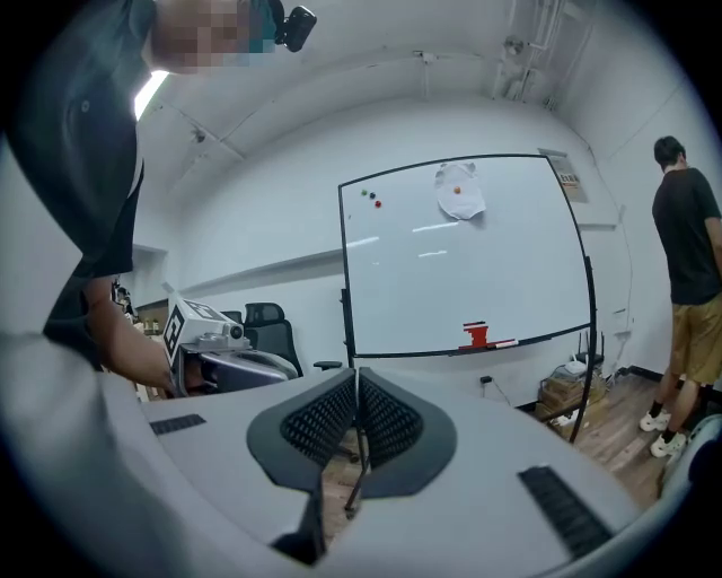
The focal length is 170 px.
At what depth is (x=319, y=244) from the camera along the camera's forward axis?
4.170 feet

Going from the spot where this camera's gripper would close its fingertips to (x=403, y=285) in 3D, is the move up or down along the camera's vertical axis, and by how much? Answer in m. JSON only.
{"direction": "up", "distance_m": 0.072}

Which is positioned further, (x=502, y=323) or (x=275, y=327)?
(x=275, y=327)

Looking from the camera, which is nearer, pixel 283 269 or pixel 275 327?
pixel 275 327

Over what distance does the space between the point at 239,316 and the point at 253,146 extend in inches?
80.60

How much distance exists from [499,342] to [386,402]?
750 millimetres

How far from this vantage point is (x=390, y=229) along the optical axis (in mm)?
736

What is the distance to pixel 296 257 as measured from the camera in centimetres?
131.6

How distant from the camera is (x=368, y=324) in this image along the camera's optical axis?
0.747m

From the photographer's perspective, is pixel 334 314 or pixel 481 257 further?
pixel 334 314

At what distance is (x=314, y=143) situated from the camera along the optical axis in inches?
53.99

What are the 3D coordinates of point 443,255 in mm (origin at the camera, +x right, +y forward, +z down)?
(346, 662, -141)

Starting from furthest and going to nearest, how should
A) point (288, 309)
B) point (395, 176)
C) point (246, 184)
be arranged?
point (246, 184) → point (288, 309) → point (395, 176)

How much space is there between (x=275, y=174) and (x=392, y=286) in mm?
1721

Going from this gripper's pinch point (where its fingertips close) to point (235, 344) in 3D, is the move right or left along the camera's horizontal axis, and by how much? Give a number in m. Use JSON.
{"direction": "left", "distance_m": 0.159}

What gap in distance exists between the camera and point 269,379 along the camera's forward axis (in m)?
0.127

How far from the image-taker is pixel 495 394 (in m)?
0.920

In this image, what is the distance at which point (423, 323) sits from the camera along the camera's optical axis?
2.213 ft

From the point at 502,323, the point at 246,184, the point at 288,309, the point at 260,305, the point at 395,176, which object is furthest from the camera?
the point at 246,184

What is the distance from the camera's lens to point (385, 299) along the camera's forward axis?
0.729m

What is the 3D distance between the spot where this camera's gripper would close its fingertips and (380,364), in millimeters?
1157

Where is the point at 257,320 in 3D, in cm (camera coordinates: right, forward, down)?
(-74.7, 111.9, 22.2)

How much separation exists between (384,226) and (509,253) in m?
0.560

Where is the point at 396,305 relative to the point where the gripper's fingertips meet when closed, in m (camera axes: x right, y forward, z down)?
(0.159, 0.607, 0.015)

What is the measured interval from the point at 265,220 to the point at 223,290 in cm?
95.8

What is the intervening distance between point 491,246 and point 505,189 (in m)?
0.310

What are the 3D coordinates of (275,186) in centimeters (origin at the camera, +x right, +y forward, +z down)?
(-84.5, 144.6, -102.3)
